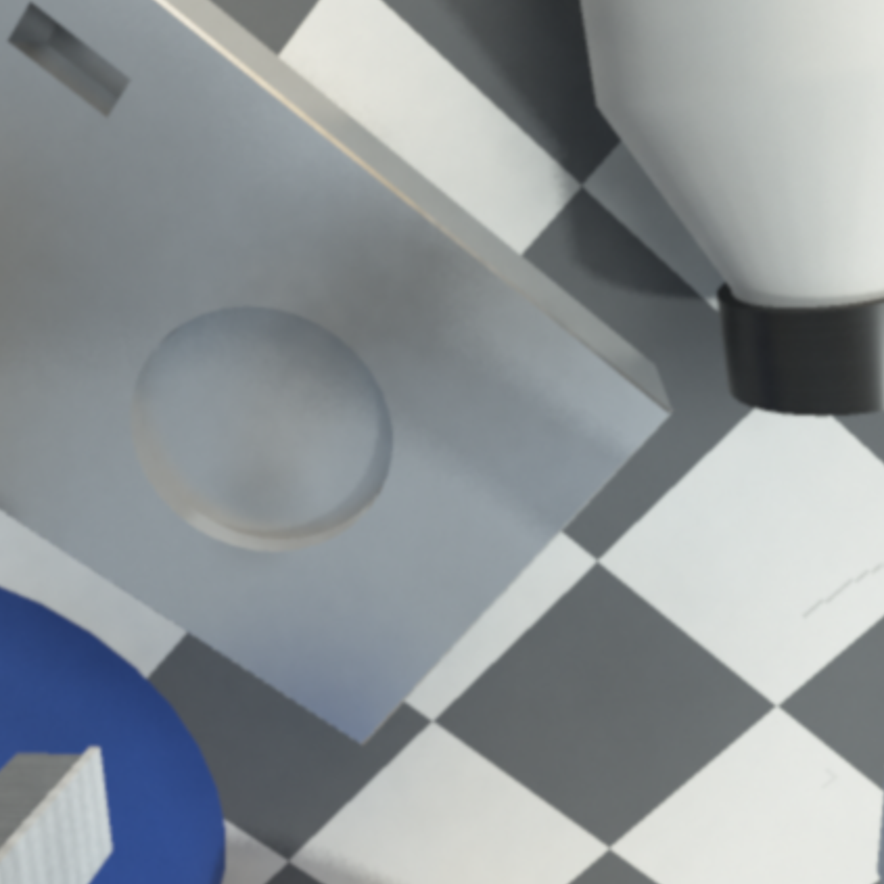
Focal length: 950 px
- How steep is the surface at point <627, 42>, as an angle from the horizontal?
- approx. 60°
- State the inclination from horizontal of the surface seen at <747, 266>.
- approx. 59°
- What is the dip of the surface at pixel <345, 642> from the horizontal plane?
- approx. 0°
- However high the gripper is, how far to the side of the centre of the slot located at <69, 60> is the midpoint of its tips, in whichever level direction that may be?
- approx. 9.5 cm
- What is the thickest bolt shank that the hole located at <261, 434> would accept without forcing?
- approx. 3.7 cm
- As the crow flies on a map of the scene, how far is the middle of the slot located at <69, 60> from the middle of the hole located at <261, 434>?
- approx. 5.3 cm
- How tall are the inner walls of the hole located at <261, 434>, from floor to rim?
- approx. 0.4 cm
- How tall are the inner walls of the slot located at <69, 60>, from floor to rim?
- approx. 1.0 cm
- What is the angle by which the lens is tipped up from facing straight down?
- approx. 22°
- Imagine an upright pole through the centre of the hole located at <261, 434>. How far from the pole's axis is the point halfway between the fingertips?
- approx. 4.5 cm
